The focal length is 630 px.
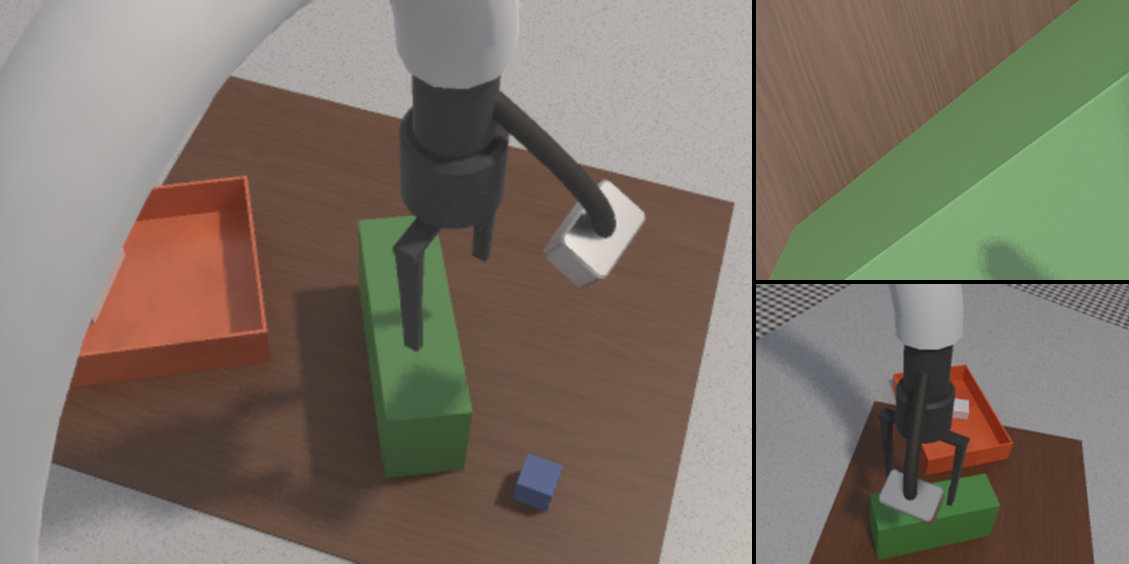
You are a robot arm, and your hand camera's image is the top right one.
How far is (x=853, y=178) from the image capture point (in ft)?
0.853

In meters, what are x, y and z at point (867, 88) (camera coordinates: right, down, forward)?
(-0.029, -0.020, 0.244)

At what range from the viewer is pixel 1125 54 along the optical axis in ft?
0.525

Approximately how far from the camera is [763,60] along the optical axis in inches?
9.51

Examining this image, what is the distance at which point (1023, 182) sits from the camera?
6.41 inches

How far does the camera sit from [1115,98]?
15.3 cm

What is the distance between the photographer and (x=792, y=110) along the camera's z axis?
249mm

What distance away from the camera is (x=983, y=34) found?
0.233 metres

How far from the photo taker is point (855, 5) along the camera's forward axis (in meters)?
0.232

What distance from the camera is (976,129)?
0.198 meters
